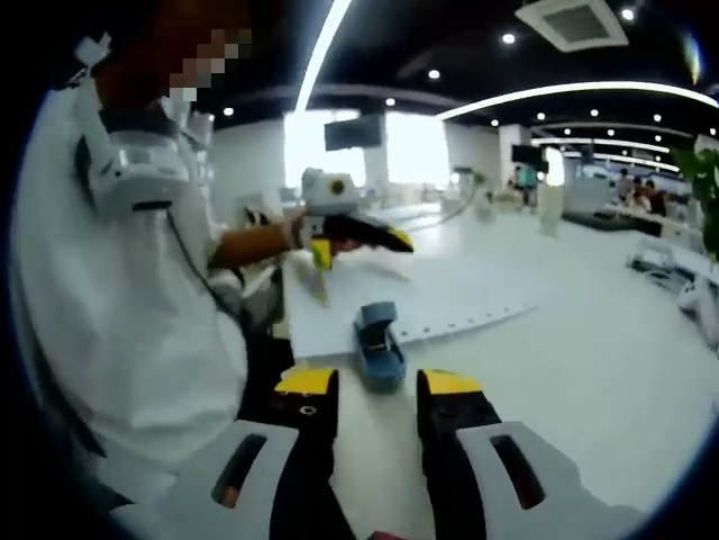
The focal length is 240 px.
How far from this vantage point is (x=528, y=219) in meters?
0.71

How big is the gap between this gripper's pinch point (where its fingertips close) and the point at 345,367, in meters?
0.06

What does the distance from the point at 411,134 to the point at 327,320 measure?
210.31 inches

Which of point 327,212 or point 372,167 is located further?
point 372,167

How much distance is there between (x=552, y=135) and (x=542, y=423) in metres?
6.53

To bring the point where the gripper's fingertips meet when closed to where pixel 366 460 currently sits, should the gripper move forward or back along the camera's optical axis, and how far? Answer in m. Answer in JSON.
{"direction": "back", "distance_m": 0.035}

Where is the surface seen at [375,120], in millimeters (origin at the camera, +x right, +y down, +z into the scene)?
(32, -1482, 2220)

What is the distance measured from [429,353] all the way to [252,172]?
4.70 metres

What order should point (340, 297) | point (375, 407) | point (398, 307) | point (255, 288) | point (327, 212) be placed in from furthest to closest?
point (255, 288) > point (327, 212) > point (340, 297) > point (398, 307) > point (375, 407)

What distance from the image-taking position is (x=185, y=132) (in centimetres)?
181.4

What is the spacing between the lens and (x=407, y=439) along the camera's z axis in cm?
10.4

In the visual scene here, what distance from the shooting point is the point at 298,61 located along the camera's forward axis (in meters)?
2.45

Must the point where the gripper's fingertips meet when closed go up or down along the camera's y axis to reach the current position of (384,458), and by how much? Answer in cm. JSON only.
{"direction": "down", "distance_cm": 4.7}

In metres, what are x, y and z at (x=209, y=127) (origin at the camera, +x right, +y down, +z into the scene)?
(-2.593, -2.124, 2.695)

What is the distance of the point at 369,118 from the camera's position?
2223 mm

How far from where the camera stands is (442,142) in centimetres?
492.0

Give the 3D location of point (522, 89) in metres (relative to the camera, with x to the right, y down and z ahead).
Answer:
(2.883, -3.300, 3.000)

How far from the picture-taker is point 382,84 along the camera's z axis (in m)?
3.59

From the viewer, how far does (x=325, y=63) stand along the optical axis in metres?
2.72

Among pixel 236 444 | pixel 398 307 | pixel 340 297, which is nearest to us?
pixel 236 444

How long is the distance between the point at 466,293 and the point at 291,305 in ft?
0.68

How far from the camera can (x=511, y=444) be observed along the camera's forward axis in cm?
4.5

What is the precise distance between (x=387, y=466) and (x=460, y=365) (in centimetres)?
9.3

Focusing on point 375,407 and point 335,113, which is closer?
point 375,407

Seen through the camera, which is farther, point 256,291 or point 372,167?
point 372,167

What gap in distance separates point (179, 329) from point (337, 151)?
95.82 inches

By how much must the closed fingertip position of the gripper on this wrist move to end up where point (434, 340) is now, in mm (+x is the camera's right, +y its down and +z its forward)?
(40, 11, 62)
